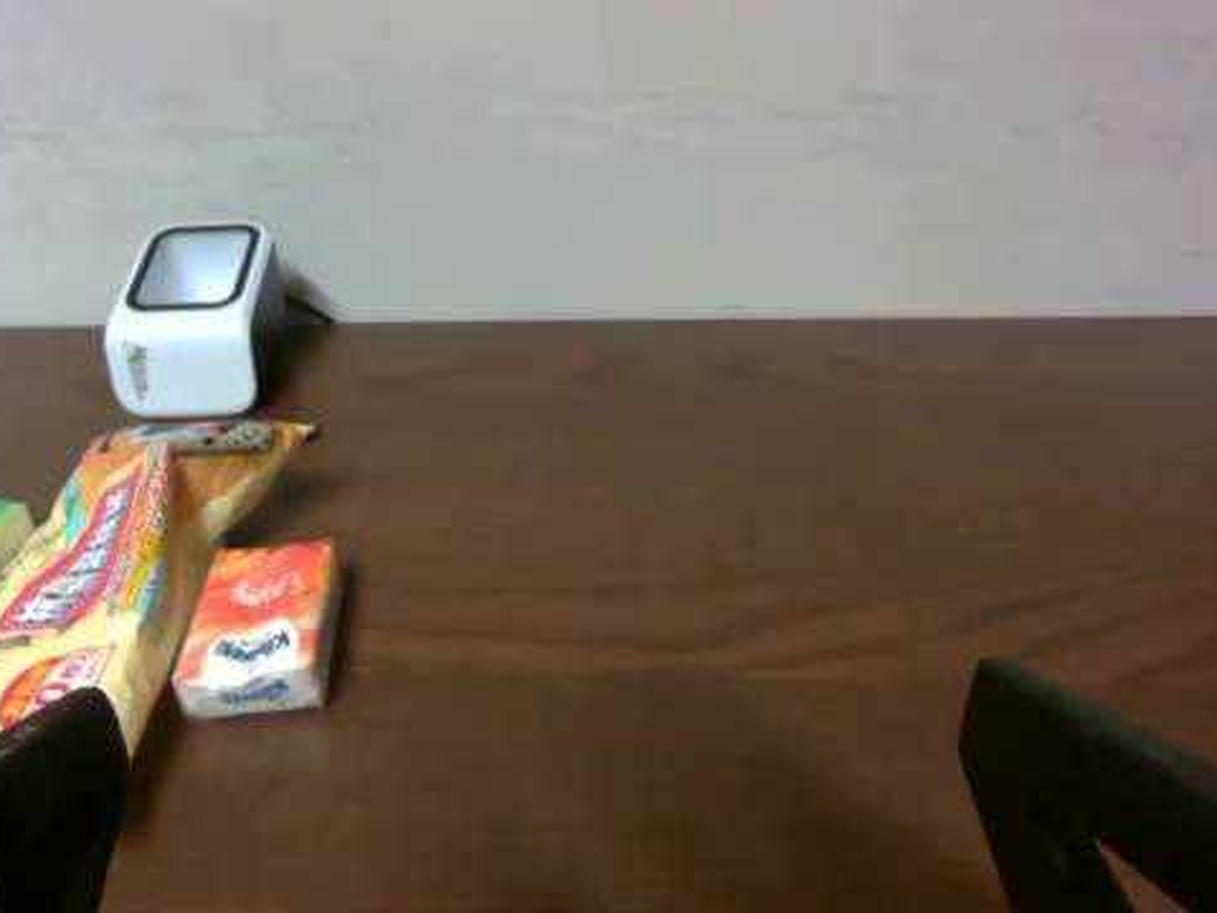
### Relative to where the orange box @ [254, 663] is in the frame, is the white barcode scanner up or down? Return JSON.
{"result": "up"}

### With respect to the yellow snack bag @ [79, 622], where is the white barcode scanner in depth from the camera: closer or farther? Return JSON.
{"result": "farther"}

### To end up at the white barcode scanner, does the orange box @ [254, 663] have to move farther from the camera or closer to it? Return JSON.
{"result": "farther"}

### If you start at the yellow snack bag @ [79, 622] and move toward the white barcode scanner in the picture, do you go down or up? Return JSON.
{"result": "up"}

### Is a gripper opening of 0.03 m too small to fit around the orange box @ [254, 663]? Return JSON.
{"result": true}

